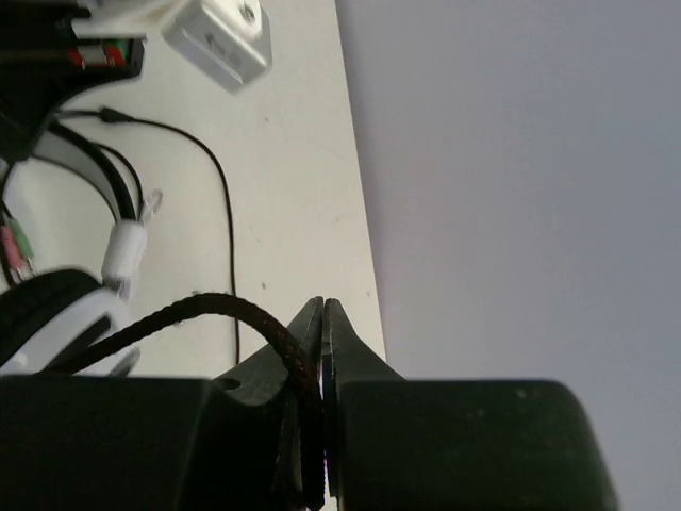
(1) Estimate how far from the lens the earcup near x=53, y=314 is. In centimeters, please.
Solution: 16.0
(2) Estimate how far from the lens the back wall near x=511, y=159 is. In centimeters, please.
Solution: 50.8
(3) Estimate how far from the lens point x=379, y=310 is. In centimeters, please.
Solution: 68.4
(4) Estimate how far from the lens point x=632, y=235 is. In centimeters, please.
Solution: 44.4
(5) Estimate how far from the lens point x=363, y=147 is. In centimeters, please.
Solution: 64.4
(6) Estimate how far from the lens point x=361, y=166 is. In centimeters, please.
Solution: 65.2
